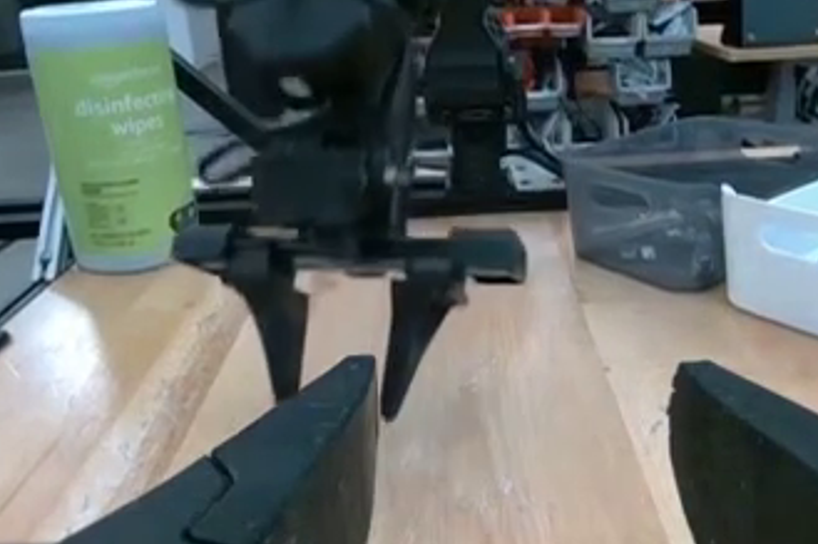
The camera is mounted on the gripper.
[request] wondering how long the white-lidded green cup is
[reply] 208 millimeters
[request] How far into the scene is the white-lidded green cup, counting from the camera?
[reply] 588 millimeters
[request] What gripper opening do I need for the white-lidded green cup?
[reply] 99 millimeters
